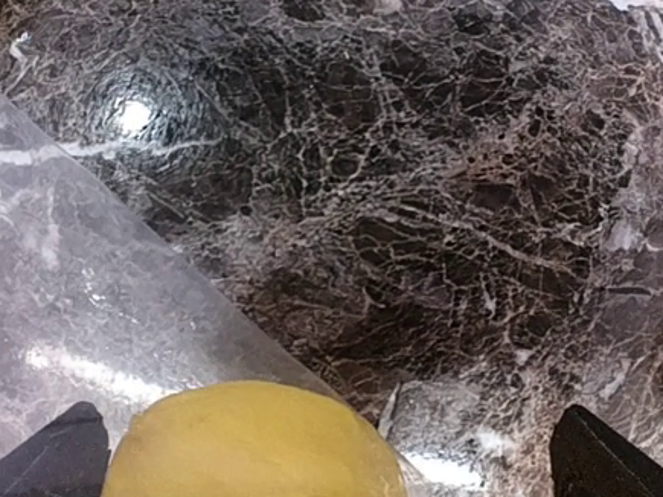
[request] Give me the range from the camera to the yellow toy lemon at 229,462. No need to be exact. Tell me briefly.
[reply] 3 inches.
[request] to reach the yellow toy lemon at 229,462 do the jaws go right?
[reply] no
